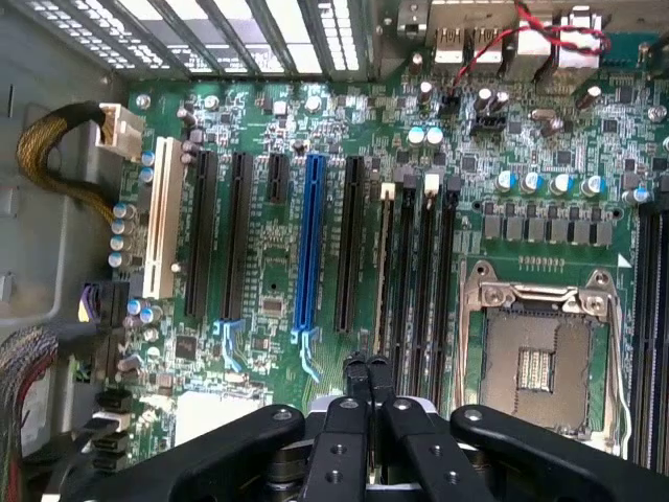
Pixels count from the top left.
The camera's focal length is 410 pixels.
further back: the surface at (71, 201) or the surface at (60, 21)	the surface at (71, 201)
the empty CPU socket located at (538, 345) distance from viewpoint	20.0 centimetres
the surface at (160, 293) depth from viewpoint	21.6 centimetres
